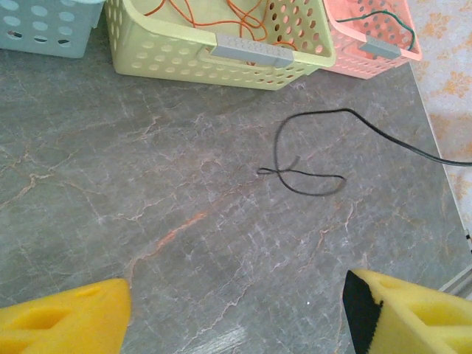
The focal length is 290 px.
Would the gripper still be short of the yellow-green basket at [159, 46] after advancing 9 cm in the direction it points?
Answer: yes
quick check: the yellow-green basket at [159, 46] left or right of the tool tip
Use a full sentence.
Answer: The side of the gripper that the yellow-green basket at [159, 46] is on is the left.
Alignment to the pink basket at [371, 44], two components please: lateral and vertical. A rough figure will do. Use a full sentence.
Answer: To line the gripper up with the pink basket at [371, 44], it should move 16 cm to the right and 7 cm up.
How far away from the fingertips is the light blue basket at [51, 27]? A rough figure will do. Reply in plain English.
Answer: Straight-line range from the fingertips to the light blue basket at [51, 27]: 21 cm.
Need depth of the pink basket at [371, 44] from the camera. A rough figure will do. Use a full sentence.
Answer: Measured from the camera, the pink basket at [371, 44] is 34 cm away.
